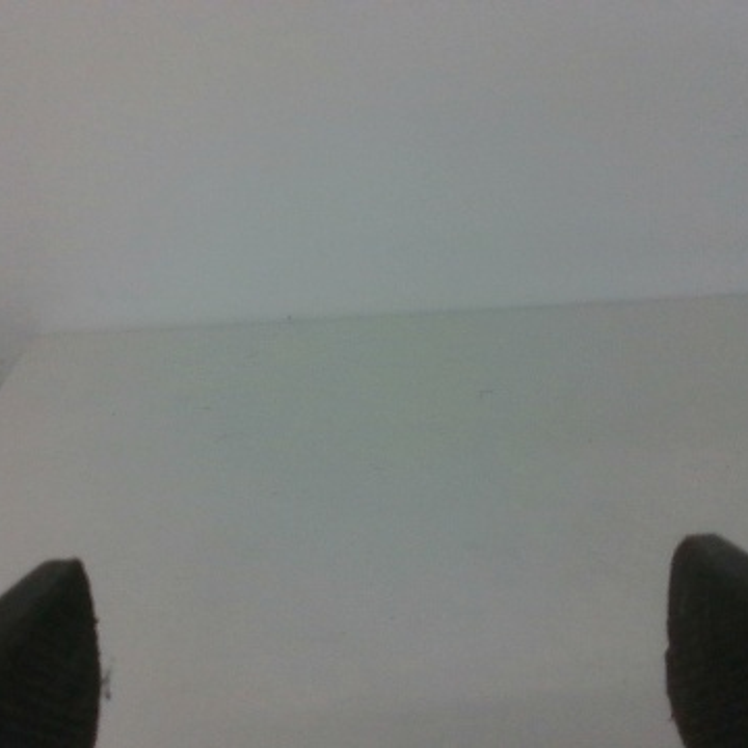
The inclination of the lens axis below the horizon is 26 deg.
